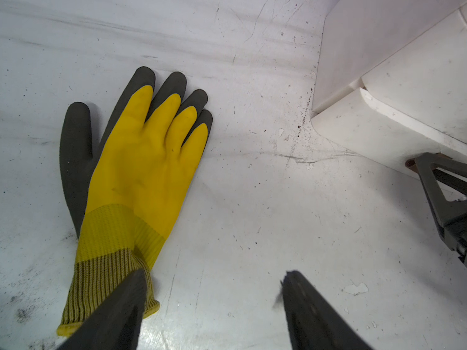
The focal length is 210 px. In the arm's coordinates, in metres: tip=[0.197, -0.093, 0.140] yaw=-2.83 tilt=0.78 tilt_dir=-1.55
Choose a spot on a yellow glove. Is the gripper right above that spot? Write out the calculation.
Yellow glove: at (152, 149)
Going straight down, the gripper lands at: (184, 251)
Error right in the picture: about -0.038 m
Error up in the picture: about 0.089 m
Picture right, in the arm's axes = (cos(yaw), sin(yaw)) = (cos(-2.83), sin(-2.83)) = (-0.952, -0.307)
Picture up, in the arm's axes = (-sin(yaw), cos(yaw)) = (0.307, -0.952)
Move = error right * picture right + error up * picture up = -0.038 * (-0.952, -0.307) + 0.089 * (0.307, -0.952) = (0.063, -0.073) m
Goal = tip + move = (0.197, -0.093) + (0.063, -0.073) = (0.260, -0.166) m
Length of the move = sqrt(0.063^2 + (-0.073)^2) = 0.096 m
Lined up (within 0.02 m)? 0.096 >= 0.02, so no
